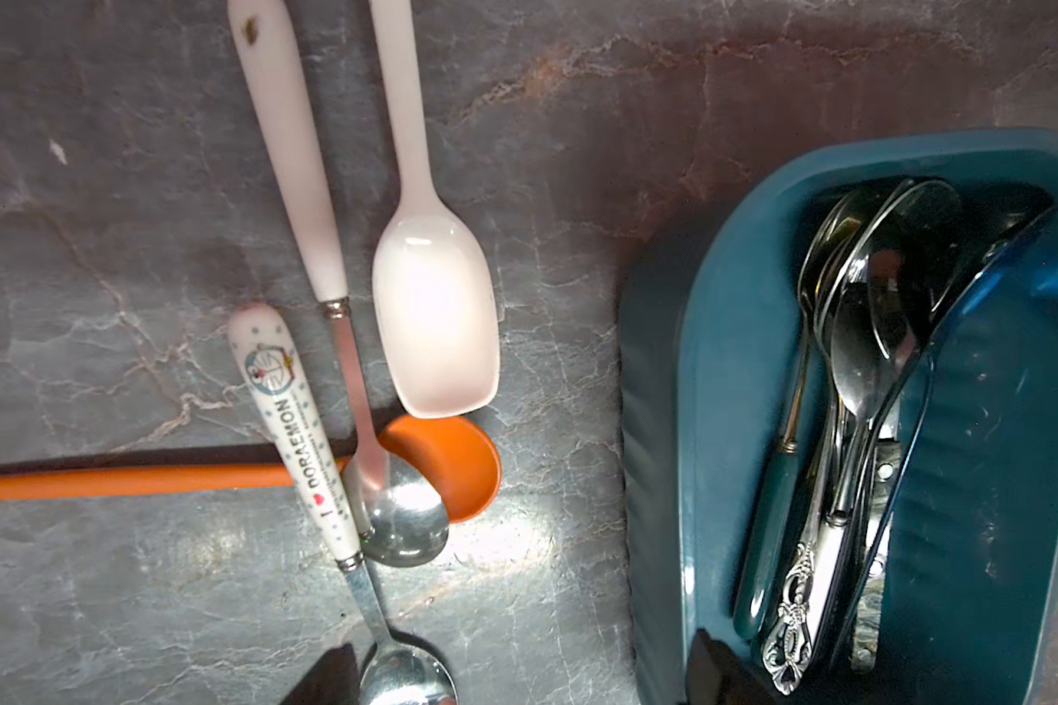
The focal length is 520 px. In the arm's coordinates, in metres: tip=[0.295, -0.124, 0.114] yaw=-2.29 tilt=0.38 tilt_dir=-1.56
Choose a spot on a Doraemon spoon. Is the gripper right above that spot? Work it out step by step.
Doraemon spoon: pixel (305, 429)
Going straight down, the gripper lands at: (453, 477)
Offset right in the image: about -0.044 m
Offset up in the image: about 0.023 m
Image right, in the arm's axes = (cos(yaw), sin(yaw)) = (cos(-2.29), sin(-2.29)) = (-0.659, -0.752)
Image up, in the arm's axes = (-sin(yaw), cos(yaw)) = (0.752, -0.659)
Move = offset right * image right + offset up * image up = -0.044 * (-0.659, -0.752) + 0.023 * (0.752, -0.659) = (0.046, 0.018) m
Goal = tip + move = (0.295, -0.124) + (0.046, 0.018) = (0.341, -0.106) m
Length of the move = sqrt(0.046^2 + 0.018^2) = 0.049 m
Lined up (within 0.02 m)? 0.049 >= 0.02, so no
